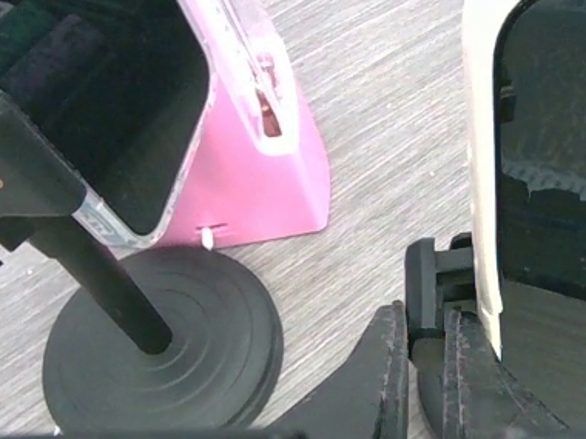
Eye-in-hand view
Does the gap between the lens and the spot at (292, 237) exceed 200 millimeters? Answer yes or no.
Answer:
yes
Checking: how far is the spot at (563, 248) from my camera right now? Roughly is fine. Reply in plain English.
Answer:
I'd estimate 117 millimeters.
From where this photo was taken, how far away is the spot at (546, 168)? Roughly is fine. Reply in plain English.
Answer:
Roughly 103 millimeters from the viewpoint.
